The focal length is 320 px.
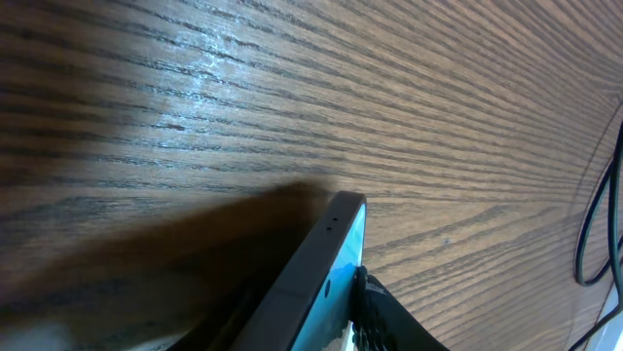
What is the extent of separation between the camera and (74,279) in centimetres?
7.1

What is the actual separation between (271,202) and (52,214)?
0.051 metres

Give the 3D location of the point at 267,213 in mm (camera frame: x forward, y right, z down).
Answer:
(93, -13, 11)

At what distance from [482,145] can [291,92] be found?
0.339ft

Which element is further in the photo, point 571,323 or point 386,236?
point 571,323

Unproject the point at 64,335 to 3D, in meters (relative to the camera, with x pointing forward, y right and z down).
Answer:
(0.073, -0.058, 0.037)

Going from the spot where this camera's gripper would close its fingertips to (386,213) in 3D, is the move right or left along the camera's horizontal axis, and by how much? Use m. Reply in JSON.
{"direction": "right", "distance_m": 0.030}

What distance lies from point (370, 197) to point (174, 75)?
7.5 centimetres

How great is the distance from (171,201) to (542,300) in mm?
306

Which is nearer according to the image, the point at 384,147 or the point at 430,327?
the point at 384,147

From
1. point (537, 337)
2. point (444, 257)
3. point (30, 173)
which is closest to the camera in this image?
point (30, 173)

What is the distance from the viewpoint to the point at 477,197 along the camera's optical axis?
15.6cm

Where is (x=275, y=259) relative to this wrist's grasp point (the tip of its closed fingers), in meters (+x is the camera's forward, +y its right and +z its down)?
(0.004, -0.010, -0.007)

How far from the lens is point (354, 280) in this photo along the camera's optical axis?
0.093 meters

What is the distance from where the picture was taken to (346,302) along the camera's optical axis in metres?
0.086

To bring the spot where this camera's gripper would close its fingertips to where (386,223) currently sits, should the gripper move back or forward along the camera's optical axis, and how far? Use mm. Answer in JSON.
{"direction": "forward", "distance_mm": 29}

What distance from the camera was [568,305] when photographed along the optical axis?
30.5 centimetres

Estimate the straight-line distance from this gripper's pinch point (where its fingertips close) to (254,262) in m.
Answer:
0.018

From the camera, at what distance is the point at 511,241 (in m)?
0.193

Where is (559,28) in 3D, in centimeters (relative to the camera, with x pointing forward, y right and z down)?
(15.5, 12.2, -7.3)

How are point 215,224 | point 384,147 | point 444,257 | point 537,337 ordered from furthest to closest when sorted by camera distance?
point 537,337 → point 444,257 → point 384,147 → point 215,224

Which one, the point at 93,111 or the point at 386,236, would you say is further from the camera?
the point at 386,236

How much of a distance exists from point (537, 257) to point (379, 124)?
198 millimetres

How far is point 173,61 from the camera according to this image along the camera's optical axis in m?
0.070

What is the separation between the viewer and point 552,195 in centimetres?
20.8

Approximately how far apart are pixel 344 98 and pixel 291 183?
31 mm

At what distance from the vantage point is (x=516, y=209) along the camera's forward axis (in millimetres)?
184
